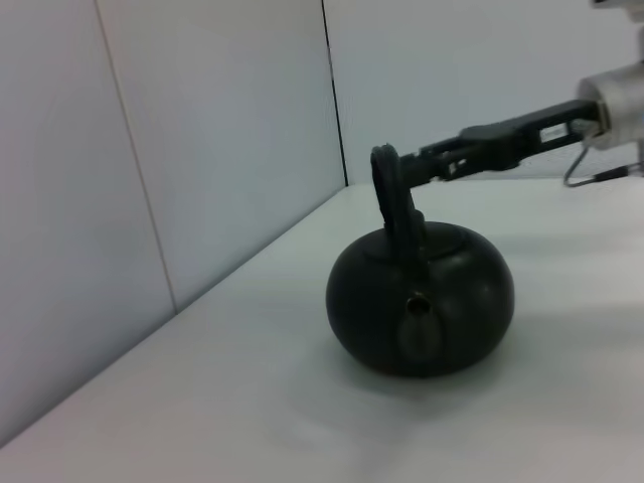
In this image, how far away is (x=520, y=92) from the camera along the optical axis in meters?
0.775

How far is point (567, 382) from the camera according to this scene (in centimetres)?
40.1

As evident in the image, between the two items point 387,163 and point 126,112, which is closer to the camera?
point 387,163

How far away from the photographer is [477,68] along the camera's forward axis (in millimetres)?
784

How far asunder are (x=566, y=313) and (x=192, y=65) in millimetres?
413

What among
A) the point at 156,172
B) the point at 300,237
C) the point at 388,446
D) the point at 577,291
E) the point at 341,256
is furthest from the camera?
the point at 300,237

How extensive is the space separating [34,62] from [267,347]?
282 mm

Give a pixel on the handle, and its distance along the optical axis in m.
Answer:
[394, 197], 0.392 m

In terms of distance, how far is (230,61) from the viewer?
66.5cm

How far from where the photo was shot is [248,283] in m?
0.644

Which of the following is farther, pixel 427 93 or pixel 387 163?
pixel 427 93

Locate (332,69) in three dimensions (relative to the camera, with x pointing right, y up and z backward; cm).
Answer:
(2.4, 24.5, -86.2)

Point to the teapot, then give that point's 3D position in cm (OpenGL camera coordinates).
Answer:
(422, 302), at (6.8, -3.7, -39.3)

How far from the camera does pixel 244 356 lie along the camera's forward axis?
0.500 metres

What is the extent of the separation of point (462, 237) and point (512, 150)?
2.67 inches

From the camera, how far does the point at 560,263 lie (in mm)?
565

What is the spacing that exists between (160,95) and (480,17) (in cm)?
41.6

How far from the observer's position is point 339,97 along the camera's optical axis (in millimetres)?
875

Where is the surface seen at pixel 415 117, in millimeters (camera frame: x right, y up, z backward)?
(136, 174, -841)
